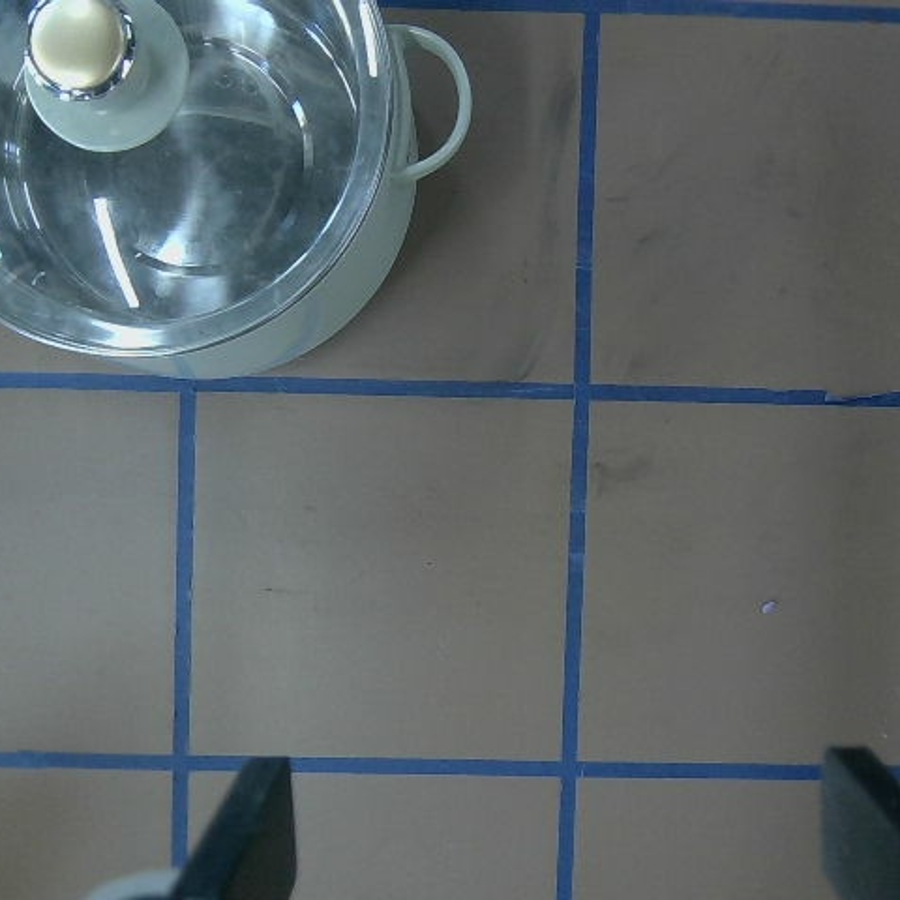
The side offset from the fingertips to the lid at (130, 195) works out to 0.205 m to the left.
In image space, the end effector points at the lid at (130, 195) after moving up.
The lid at (130, 195) lies at roughly 0.468 m from the camera.
